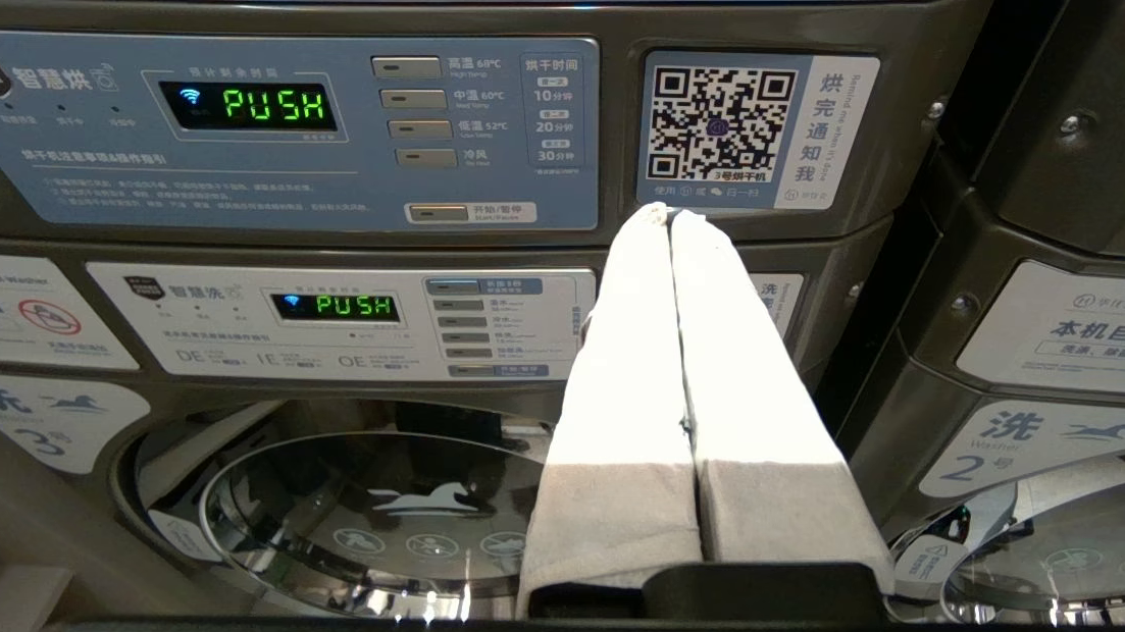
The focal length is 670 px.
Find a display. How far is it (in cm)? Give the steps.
Pixel: (210, 104)
Edge pixels: (169, 105), (329, 106)
Apparent size = sqrt((329 - 169)**2 + (106 - 105)**2) = 160 px
Real size ~ 7.0 cm
Distance from the camera = focal length * real size / apparent size = 670 * 7.0 / 160 = 29.3 cm
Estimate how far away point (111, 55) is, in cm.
27.0
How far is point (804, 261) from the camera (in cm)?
37.4
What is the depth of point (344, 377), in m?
0.43
